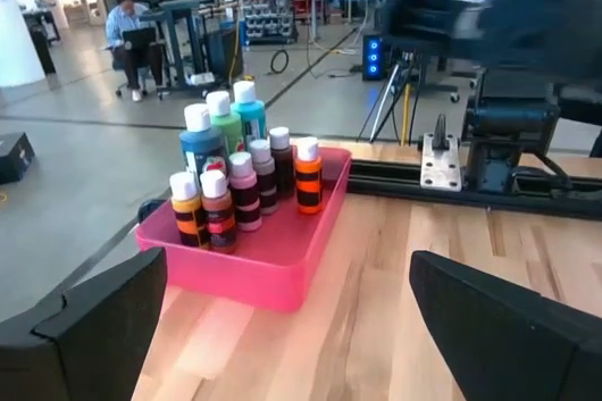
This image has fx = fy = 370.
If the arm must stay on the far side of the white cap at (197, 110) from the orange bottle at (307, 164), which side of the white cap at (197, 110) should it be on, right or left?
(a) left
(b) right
a
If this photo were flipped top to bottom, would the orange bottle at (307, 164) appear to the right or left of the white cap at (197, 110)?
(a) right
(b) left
a
